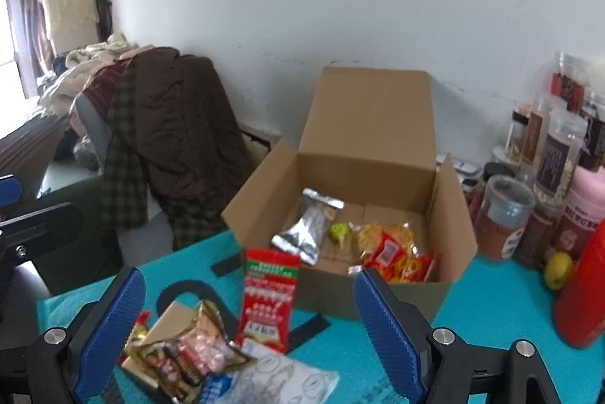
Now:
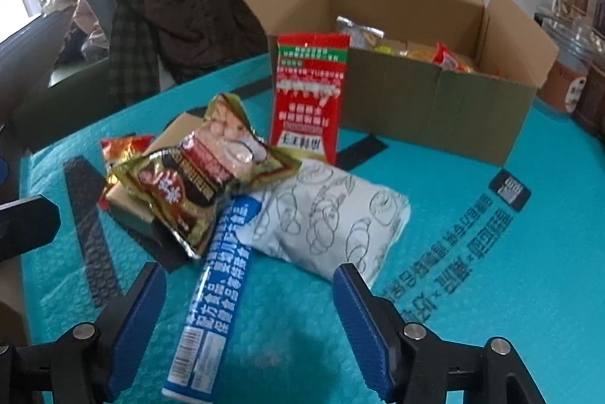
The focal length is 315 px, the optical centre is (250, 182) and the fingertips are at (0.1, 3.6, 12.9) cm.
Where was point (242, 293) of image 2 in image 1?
out of view
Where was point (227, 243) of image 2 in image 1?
out of view
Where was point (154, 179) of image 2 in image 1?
[158, 363]
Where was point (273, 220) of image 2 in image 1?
[238, 394]
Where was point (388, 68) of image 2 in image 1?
[331, 279]
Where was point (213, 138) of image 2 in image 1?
[198, 343]
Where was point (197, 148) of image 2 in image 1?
[187, 349]
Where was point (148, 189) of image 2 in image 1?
[153, 367]
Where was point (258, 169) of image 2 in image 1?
[229, 363]
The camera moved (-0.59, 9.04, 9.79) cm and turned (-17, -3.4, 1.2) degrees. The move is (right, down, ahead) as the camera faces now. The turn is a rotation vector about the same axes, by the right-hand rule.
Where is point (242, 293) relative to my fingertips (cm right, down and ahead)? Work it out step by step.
In image 1: out of view, so can't triangulate
Depth ≈ 17.2 cm
Right of the camera ≈ -0.5 cm
Down from the camera ≈ 6.3 cm
From the fingertips = (right, down, depth) - fingertips = (-0.5, 6.3, 17.2) - (0.1, 3.6, 12.9) = (-0.6, 2.7, 4.3) cm
Between the fingers? no
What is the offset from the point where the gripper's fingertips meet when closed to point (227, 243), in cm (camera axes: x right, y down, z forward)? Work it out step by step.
In image 1: out of view, so can't triangulate
Depth ≈ 18.2 cm
Right of the camera = (x - centre x) × depth / focal length = (227 - 250) × 18.2 / 315 = -1.3 cm
Down from the camera = (y - centre y) × depth / focal length = (243 - 182) × 18.2 / 315 = 3.5 cm
From the fingertips = (right, down, depth) - fingertips = (-1.3, 3.5, 18.2) - (0.1, 3.6, 12.9) = (-1.4, -0.1, 5.3) cm
Between the fingers? no
